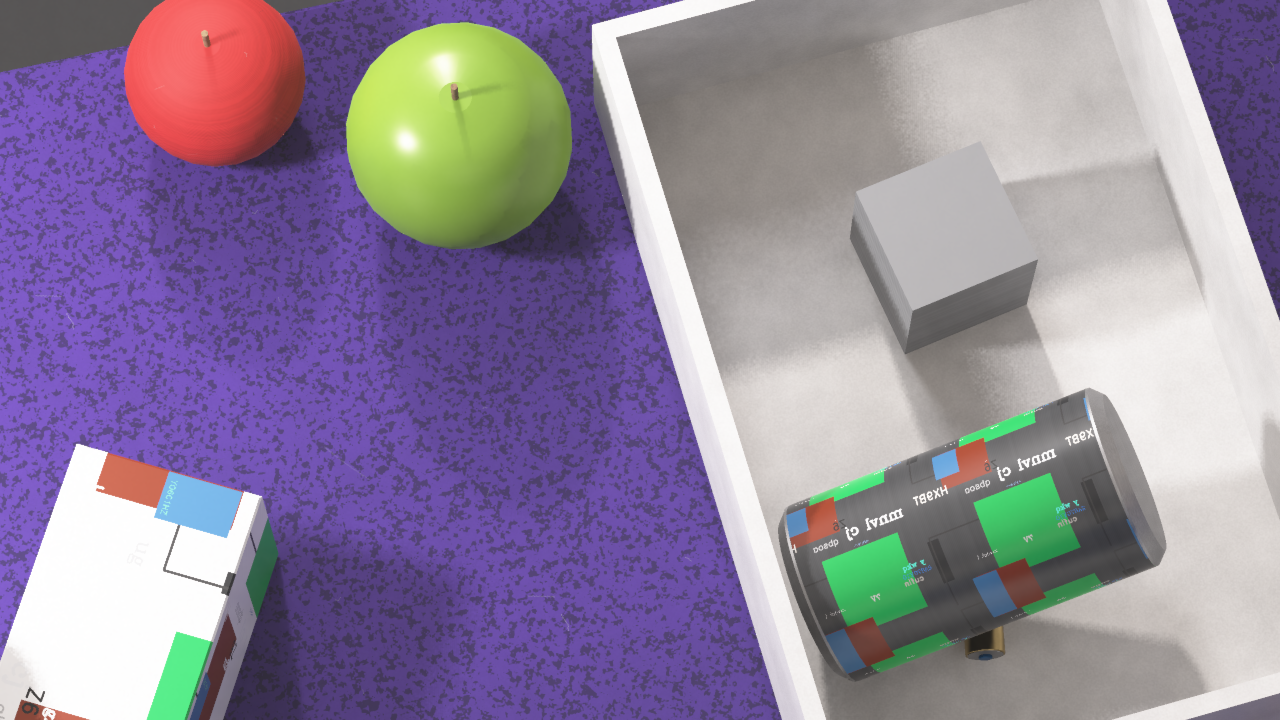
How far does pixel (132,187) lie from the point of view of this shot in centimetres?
163 cm
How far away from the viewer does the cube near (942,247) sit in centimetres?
156 cm
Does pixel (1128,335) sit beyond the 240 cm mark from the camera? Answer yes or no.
no
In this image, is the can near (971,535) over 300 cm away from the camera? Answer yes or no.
no
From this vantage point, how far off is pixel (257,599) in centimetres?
156 cm
